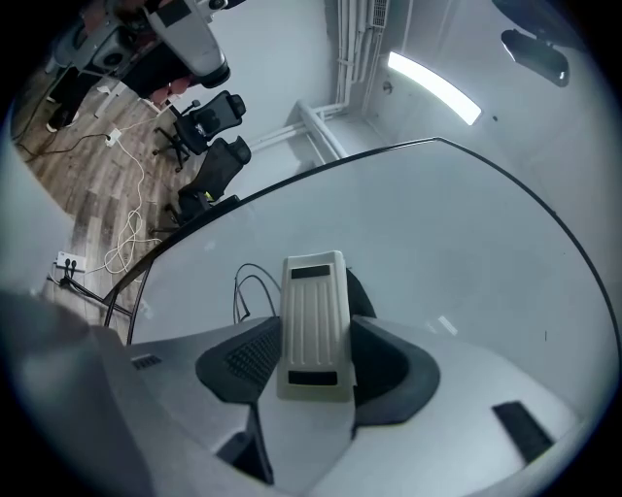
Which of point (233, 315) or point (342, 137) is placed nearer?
point (233, 315)

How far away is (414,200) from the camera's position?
17.3 centimetres

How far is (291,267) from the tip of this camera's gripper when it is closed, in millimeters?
39

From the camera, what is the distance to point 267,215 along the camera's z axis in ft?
0.771

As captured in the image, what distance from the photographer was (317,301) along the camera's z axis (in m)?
0.099

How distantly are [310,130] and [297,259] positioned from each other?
9.073ft

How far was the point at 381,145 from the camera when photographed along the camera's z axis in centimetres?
208.6

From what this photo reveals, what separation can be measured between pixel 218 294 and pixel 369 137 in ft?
9.768

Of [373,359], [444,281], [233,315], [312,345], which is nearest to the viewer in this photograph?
[373,359]

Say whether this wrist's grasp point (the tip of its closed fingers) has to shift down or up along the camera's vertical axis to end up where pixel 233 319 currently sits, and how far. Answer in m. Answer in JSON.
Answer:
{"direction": "down", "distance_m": 0.026}

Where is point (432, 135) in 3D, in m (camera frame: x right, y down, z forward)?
(1.605, -1.514, 1.378)

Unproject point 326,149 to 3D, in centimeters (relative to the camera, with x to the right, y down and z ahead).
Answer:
(17.1, -142.8, 191.1)

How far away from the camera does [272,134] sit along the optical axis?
214.1cm

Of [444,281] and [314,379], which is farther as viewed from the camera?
[444,281]

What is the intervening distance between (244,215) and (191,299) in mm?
165

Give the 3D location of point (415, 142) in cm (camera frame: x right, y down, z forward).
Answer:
(25.2, -26.2, 27.8)

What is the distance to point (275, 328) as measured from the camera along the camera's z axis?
0.086 meters

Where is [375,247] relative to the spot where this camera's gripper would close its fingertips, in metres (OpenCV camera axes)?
(0.072, -0.053, 0.042)

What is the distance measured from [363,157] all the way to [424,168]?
12.3 cm

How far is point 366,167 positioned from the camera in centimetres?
25.0

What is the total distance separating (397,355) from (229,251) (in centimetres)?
23.0

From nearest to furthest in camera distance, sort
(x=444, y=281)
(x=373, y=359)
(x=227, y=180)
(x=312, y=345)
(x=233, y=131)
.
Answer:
1. (x=373, y=359)
2. (x=312, y=345)
3. (x=444, y=281)
4. (x=227, y=180)
5. (x=233, y=131)

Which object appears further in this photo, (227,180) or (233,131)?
(233,131)

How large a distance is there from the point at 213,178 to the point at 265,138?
5.484 feet

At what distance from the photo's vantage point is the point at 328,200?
0.216 metres

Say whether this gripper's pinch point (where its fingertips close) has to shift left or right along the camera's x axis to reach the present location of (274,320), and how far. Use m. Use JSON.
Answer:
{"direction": "left", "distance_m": 0.019}

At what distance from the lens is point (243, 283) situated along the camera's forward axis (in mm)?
164
